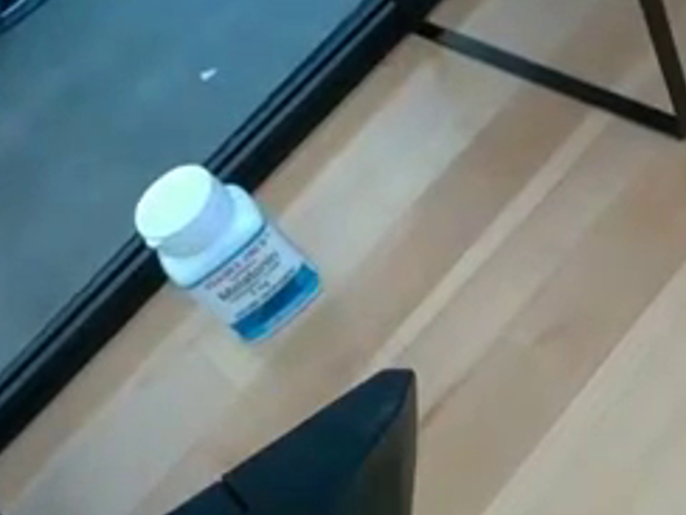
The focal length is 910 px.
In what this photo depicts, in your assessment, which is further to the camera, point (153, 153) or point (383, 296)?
point (153, 153)

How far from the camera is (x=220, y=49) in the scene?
7.593ft

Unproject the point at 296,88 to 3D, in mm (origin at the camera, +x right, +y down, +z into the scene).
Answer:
(-24, -96, 532)

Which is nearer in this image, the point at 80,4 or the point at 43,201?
the point at 43,201

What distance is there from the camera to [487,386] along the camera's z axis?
38.1 centimetres

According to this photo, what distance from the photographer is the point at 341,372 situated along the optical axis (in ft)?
1.392

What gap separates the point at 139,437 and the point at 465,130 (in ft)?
0.731

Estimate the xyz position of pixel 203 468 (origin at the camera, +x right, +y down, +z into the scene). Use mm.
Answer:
(-61, 97, 433)

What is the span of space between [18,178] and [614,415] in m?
2.282

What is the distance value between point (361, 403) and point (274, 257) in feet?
1.117

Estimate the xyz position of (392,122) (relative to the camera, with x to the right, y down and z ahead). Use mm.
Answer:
(29, -74, 507)

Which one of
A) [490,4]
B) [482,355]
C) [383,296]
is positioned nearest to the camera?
[482,355]

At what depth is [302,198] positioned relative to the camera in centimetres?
50.7

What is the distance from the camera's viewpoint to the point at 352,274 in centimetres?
45.6

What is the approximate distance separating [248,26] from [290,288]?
77.14 inches

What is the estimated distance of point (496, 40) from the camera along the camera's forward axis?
0.504 meters

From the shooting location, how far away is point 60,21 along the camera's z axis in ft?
9.255

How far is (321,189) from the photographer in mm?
503

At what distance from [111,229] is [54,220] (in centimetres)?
19.9

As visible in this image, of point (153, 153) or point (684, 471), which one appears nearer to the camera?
point (684, 471)

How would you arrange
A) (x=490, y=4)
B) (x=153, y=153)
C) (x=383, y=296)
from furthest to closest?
1. (x=153, y=153)
2. (x=490, y=4)
3. (x=383, y=296)

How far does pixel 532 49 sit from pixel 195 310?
8.94 inches

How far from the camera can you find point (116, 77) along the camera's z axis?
8.141 feet
